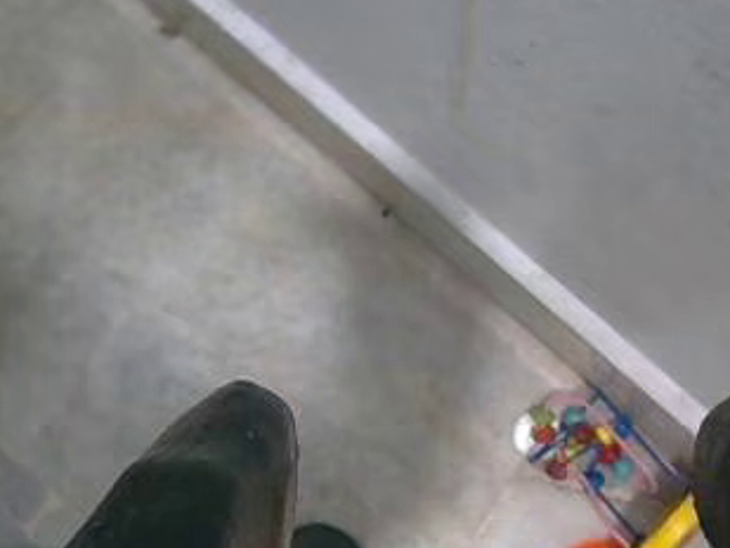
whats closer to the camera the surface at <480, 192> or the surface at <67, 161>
The surface at <480, 192>, I think.

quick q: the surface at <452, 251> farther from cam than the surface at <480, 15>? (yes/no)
Yes

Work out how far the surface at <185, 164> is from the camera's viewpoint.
Around 67.9 cm.

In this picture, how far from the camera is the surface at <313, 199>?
Roughly 67.2 cm.

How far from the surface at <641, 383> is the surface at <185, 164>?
It comes to 34.2 cm.

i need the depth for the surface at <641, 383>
Roughly 56.1 cm from the viewpoint.

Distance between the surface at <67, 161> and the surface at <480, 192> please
About 30.6 cm, straight-line.

